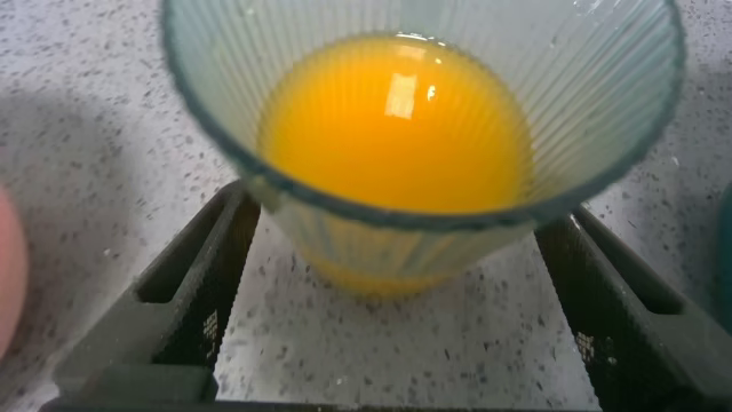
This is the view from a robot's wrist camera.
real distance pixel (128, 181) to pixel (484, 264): 15.9 cm
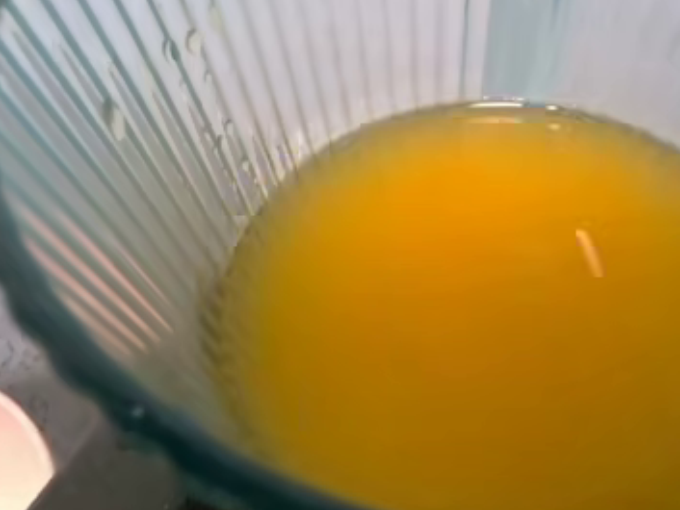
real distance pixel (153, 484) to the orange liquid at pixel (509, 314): 7.7 cm
